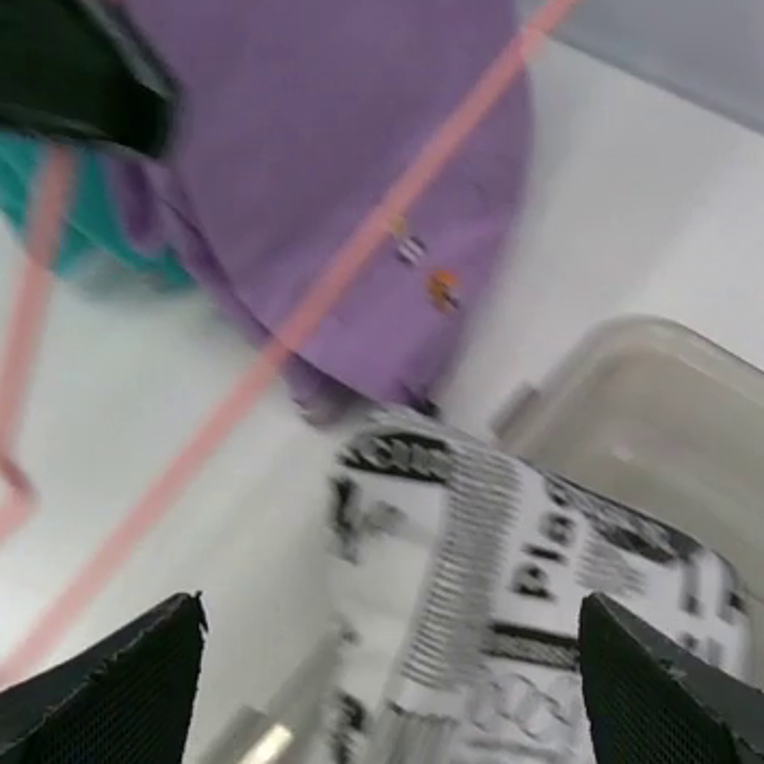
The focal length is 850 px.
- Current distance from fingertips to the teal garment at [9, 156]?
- 403 mm
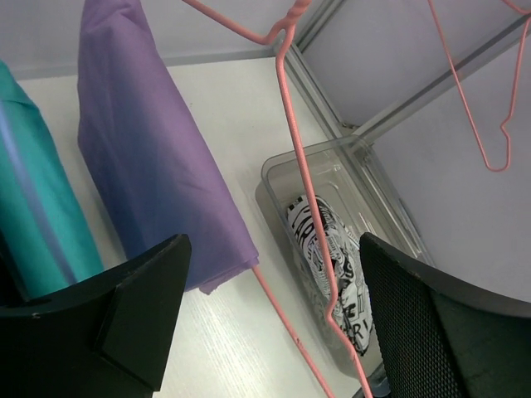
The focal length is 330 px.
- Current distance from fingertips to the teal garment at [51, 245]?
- 139 mm
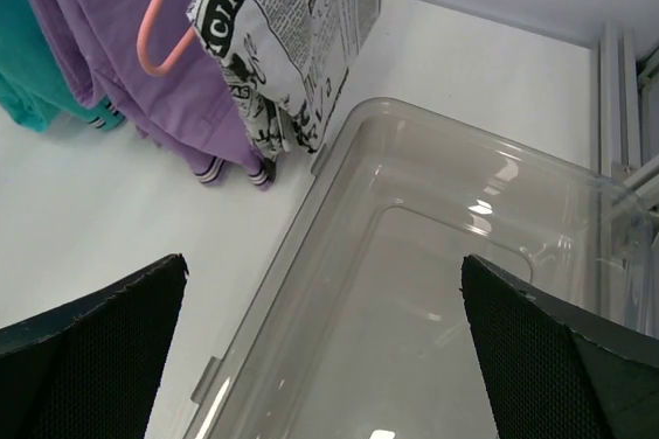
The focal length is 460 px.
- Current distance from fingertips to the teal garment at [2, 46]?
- 389 mm
